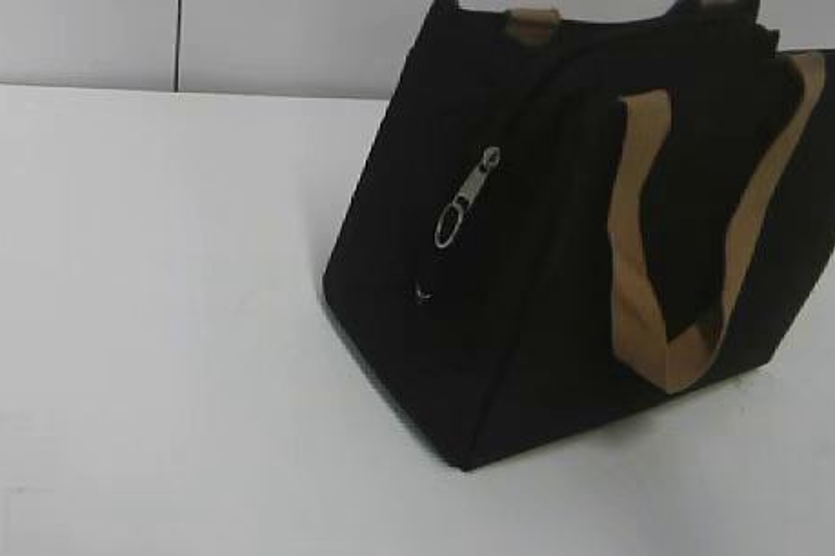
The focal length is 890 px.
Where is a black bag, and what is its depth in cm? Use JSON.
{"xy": [504, 309], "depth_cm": 38.5}
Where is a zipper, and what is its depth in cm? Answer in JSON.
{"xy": [466, 195], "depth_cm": 37.8}
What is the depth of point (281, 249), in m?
0.581
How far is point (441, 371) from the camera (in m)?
0.438
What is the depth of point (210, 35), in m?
0.666
